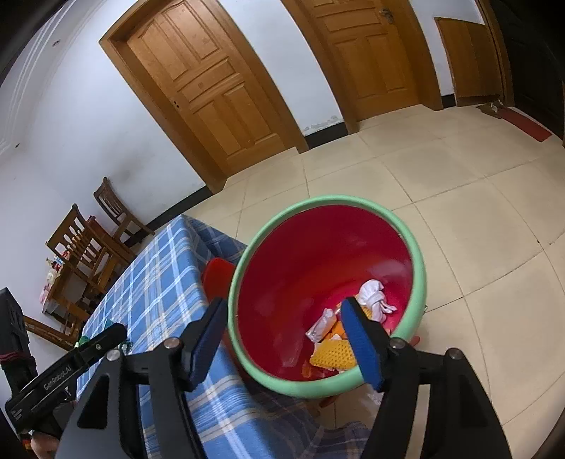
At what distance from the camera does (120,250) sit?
153.8cm

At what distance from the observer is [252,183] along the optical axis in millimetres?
1723

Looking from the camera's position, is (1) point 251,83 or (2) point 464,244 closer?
(2) point 464,244

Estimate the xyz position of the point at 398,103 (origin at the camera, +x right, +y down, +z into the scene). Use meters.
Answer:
(1.064, -1.303, 1.469)

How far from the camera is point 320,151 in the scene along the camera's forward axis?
61.13 inches

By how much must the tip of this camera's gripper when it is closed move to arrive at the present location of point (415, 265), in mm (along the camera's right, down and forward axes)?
(120, -18, 43)

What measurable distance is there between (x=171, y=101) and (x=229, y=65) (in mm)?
617

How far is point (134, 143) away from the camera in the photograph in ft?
4.901

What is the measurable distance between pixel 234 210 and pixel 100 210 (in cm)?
196.3

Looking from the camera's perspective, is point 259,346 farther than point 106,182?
No

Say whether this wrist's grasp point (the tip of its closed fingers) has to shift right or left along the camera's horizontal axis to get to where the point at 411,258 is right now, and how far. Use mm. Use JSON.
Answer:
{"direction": "right", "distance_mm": 123}

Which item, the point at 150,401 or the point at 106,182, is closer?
the point at 150,401

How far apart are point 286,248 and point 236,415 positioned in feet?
0.822

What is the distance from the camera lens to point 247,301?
30.5 cm

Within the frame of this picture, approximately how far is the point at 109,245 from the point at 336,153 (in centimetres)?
192.0

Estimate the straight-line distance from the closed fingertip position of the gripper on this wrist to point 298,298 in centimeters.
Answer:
28.7

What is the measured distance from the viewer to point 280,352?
32.7 cm

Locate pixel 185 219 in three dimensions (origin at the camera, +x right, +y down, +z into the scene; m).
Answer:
(-0.237, -0.063, 0.488)

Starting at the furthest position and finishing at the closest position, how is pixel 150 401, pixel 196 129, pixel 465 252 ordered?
pixel 196 129 > pixel 465 252 > pixel 150 401

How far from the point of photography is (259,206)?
1.441 metres

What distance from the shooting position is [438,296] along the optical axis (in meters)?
0.578

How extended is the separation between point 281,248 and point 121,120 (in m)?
2.076

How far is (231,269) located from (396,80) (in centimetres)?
206.2

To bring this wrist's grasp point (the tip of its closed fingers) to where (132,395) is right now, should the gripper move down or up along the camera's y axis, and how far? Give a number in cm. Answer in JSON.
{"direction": "down", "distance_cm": 2.0}

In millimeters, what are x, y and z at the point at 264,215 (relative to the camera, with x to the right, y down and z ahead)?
(-118, -184, 1341)

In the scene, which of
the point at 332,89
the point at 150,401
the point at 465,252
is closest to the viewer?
the point at 150,401

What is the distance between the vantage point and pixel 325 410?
520 millimetres
